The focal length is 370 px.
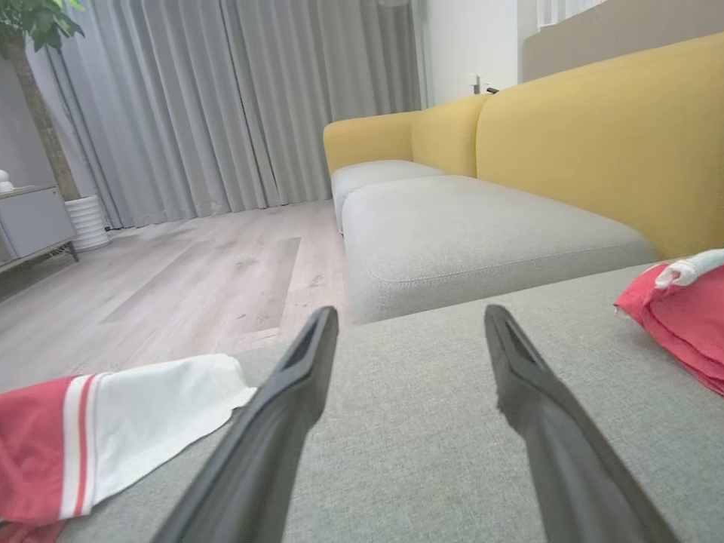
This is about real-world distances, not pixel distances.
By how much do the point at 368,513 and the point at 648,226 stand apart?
2.595 ft

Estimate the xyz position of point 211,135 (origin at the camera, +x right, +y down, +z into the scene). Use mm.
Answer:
(-1290, -1179, 3406)

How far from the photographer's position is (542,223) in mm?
704

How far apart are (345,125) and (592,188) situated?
2304 millimetres

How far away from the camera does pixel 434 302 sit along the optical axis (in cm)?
60.2

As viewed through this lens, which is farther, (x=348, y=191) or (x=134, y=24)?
(x=134, y=24)

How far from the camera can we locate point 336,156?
2917 millimetres

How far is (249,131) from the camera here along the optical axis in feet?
11.260

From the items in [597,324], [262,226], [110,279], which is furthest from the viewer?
[262,226]

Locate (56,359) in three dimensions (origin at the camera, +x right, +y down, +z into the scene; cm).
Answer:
(-100.6, 29.2, 129.8)

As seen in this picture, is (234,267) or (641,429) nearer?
(641,429)

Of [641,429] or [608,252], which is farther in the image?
[608,252]

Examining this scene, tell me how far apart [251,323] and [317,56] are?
281.9cm

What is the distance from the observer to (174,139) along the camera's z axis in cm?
340.1

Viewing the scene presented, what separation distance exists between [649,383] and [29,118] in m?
3.721

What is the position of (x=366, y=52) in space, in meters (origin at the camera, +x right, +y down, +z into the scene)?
(0.049, -1.923, 3.307)

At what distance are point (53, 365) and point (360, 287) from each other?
1167mm

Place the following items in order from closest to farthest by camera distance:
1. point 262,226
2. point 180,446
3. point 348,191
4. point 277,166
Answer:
point 180,446 < point 348,191 < point 262,226 < point 277,166

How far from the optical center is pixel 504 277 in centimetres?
60.8

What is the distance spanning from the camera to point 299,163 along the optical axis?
3552 mm

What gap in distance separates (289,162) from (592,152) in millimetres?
3052

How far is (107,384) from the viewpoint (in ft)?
0.868

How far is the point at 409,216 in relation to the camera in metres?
0.878
